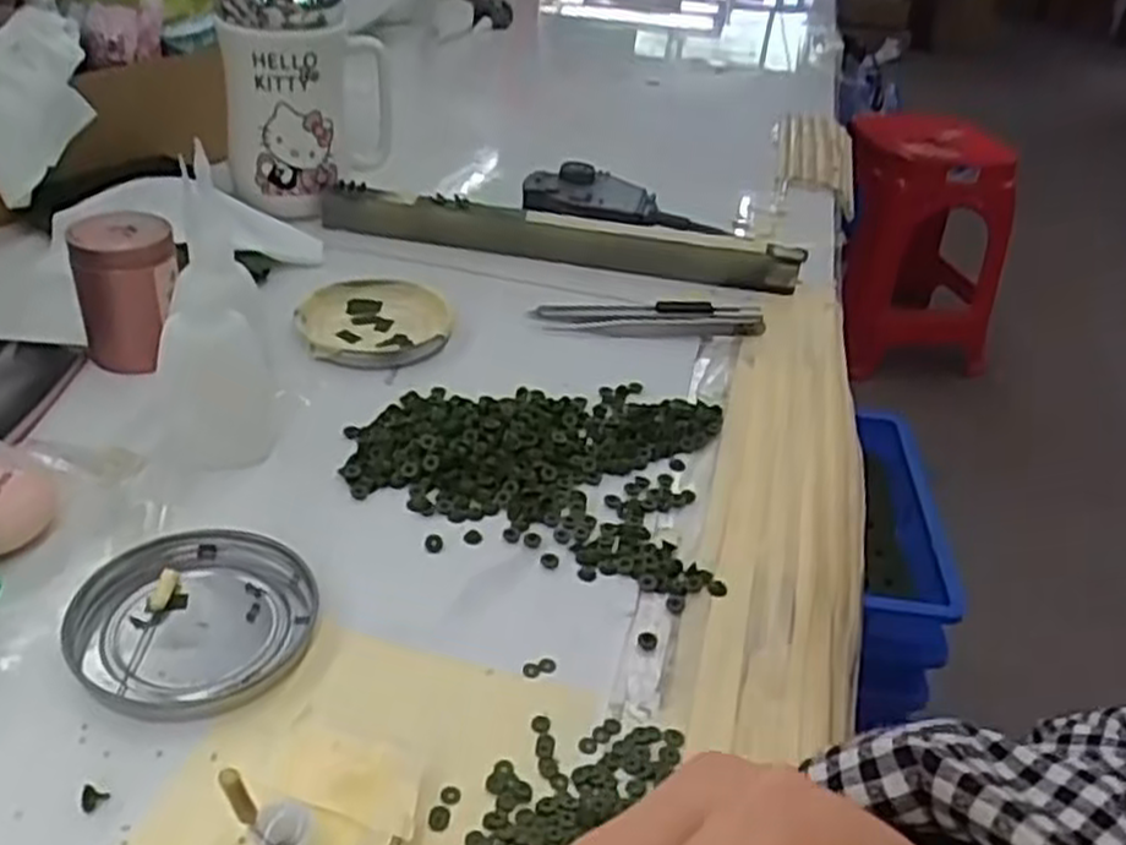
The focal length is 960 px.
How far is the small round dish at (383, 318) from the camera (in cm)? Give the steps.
Edges: (295, 323), (453, 323)
Physical size ~ 8.5 cm
Size in pixels = 453 - 295 = 158 px
Depth = focal length * physical size / size in pixels = 960 * 8.5 / 158 = 51.6 cm
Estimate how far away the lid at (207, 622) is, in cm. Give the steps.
Edges: (61, 623), (317, 623)
Physical size ~ 8.8 cm
Size in pixels = 317 - 61 = 256 px
Depth = focal length * physical size / size in pixels = 960 * 8.8 / 256 = 33.0 cm
